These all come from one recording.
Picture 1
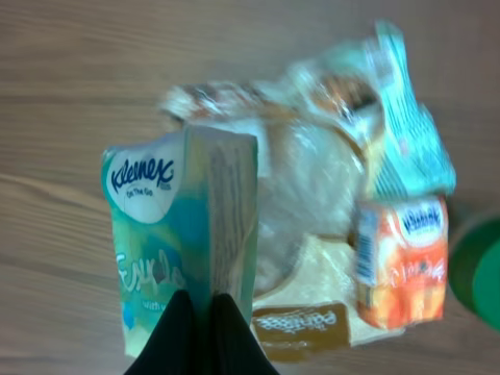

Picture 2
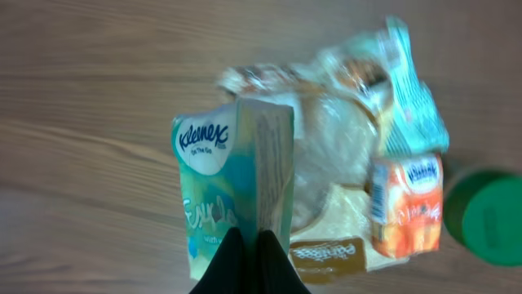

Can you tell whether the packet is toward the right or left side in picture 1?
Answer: right
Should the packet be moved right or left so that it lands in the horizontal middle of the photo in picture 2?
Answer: left
